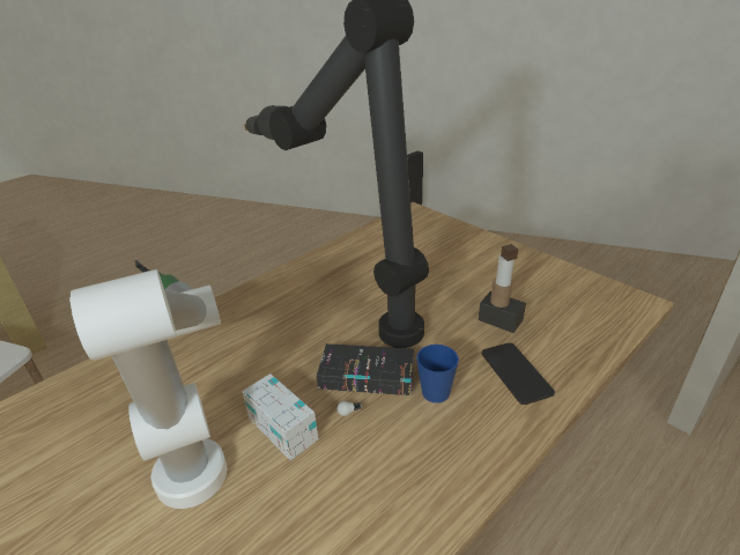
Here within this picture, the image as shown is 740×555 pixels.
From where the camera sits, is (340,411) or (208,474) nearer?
(208,474)

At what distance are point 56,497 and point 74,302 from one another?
0.447 metres

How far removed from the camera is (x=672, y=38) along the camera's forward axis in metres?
2.385

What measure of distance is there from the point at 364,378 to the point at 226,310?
43.3 cm

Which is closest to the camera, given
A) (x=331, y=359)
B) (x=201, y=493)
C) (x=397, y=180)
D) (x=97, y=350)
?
(x=97, y=350)

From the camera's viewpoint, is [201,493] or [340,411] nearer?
[201,493]

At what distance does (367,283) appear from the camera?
1274 millimetres

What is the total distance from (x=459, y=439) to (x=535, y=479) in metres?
1.059

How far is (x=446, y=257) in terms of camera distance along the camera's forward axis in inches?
53.75

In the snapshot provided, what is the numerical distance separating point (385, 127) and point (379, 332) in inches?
17.22

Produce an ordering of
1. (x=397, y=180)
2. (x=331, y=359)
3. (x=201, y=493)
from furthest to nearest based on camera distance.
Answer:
(x=331, y=359) → (x=397, y=180) → (x=201, y=493)

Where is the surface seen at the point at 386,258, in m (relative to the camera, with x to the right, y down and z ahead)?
(0.033, -0.037, 0.990)

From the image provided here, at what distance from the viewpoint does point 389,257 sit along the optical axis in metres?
0.980

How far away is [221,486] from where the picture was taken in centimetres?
81.4

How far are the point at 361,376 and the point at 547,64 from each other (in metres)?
2.294

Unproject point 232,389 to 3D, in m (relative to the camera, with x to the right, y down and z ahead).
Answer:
(-0.268, 0.218, 0.990)

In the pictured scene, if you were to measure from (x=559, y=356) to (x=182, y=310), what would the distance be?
2.388 feet

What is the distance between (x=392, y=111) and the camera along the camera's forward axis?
839 mm

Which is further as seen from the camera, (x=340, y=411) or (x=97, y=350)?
(x=340, y=411)

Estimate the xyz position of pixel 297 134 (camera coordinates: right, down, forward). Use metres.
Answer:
(-0.136, -0.268, 0.952)

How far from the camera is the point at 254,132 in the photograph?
1.097 m

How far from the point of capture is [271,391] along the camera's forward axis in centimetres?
88.3

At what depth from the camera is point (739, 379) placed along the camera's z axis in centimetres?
209.6
